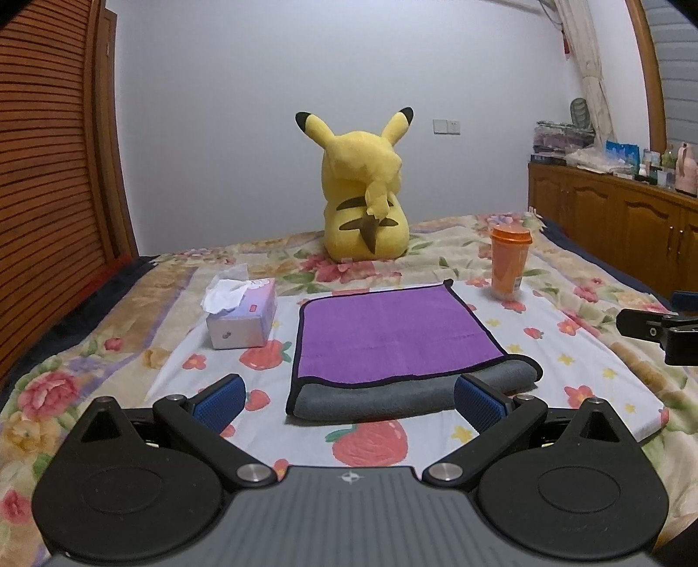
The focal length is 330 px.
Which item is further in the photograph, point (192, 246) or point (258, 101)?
point (192, 246)

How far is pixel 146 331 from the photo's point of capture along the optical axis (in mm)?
547

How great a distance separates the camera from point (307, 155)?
162.2cm

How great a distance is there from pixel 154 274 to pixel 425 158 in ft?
5.01

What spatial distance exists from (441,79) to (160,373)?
6.317 feet

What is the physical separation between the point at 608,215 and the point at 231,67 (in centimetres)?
208.5

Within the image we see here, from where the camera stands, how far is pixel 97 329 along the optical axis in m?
0.51

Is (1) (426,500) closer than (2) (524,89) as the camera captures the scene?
Yes

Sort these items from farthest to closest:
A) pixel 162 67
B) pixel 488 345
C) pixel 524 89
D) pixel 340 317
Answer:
pixel 524 89
pixel 162 67
pixel 340 317
pixel 488 345

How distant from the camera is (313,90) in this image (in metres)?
1.47

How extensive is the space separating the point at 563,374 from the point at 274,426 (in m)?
0.37

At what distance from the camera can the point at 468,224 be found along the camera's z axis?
107.7 cm

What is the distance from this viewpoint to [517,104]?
1561 mm

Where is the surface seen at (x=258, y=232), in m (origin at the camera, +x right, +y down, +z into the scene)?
(-0.535, -0.399, 1.775)

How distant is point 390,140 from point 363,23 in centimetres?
117.3

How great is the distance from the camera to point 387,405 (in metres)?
0.34

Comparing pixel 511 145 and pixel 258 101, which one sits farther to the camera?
pixel 511 145

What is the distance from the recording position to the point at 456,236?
99.0cm

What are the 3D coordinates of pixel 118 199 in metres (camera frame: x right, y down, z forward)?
(-1.360, -0.599, 1.455)

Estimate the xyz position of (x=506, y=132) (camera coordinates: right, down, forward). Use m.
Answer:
(0.949, -1.046, 1.645)

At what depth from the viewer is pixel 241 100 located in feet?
4.71

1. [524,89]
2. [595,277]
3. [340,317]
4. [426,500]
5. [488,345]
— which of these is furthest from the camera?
[524,89]

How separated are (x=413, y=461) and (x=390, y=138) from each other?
2.815 feet
